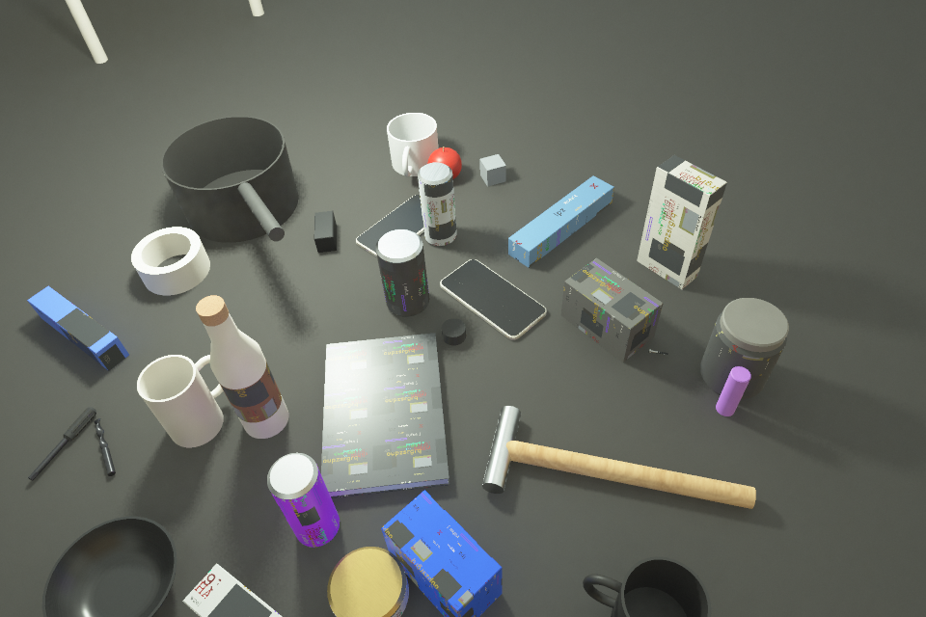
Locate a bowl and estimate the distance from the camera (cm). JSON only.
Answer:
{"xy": [113, 572], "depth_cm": 77.7}

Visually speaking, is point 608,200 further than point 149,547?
Yes

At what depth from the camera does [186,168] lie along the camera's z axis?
3.874ft

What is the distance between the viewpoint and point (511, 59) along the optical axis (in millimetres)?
1483

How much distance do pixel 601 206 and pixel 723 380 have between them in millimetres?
386

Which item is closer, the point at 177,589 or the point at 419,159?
the point at 177,589

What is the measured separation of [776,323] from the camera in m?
0.828

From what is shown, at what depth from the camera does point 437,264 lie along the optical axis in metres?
1.083

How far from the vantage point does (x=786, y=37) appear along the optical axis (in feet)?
4.899

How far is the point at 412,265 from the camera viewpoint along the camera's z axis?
3.067 ft

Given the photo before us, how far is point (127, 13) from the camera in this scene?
1.709 meters

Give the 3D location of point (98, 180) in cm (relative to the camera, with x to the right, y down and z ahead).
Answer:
(-67.8, -23.8, 126.5)

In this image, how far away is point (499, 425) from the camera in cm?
86.0

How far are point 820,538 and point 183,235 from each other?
983 millimetres

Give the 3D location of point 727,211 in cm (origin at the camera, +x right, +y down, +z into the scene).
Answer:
(44.2, -16.2, 113.4)

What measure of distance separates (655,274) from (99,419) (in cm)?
82.1

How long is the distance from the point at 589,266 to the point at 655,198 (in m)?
0.135
